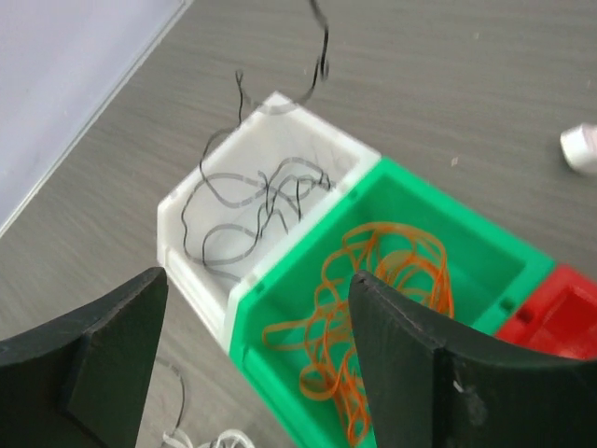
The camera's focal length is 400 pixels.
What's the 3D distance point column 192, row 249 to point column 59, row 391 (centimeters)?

approx. 30.5 cm

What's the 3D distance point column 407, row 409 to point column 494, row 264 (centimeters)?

approx. 18.4 cm

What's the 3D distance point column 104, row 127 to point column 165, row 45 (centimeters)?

approx. 15.5 cm

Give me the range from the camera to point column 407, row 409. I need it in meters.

approx. 0.093 m

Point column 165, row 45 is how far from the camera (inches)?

approx. 22.9 in

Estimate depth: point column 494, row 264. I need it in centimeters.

approx. 25.2 cm

